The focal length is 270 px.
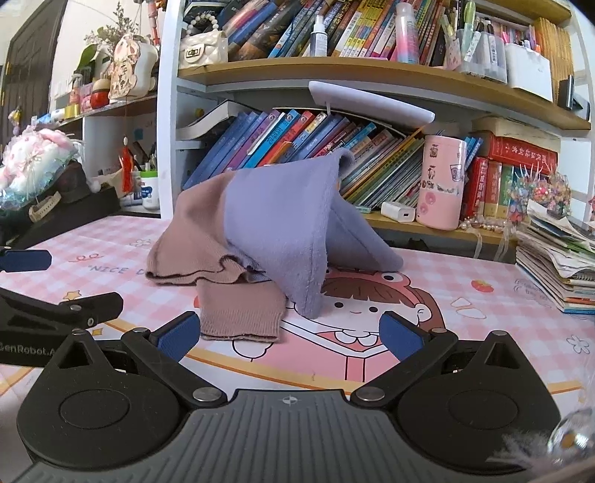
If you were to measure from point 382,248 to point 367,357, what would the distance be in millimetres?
173

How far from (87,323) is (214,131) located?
0.53 m

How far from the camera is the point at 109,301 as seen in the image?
14.9 cm

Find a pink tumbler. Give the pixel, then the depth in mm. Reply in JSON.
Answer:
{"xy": [441, 182], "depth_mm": 413}

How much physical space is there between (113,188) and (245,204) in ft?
1.81

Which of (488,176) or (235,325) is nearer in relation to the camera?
(235,325)

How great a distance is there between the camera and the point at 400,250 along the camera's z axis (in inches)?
17.63

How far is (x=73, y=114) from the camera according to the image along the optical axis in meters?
0.64

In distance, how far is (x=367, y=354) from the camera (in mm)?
212

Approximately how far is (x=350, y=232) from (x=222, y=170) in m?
0.38

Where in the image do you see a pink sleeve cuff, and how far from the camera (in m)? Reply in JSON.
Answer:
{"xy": [242, 316], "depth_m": 0.252}

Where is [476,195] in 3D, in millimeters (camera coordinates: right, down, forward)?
(384, -105, 463)

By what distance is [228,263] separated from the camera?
0.31m

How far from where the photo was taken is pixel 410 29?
363mm

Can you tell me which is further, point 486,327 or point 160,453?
point 486,327

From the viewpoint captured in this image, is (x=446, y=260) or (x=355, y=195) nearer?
(x=446, y=260)

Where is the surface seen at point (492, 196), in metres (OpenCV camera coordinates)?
(0.472, -0.117, 0.505)

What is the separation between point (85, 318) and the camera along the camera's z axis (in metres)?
0.12

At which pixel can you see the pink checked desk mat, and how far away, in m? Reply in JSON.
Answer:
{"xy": [465, 282], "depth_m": 0.335}

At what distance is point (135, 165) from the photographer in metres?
0.78
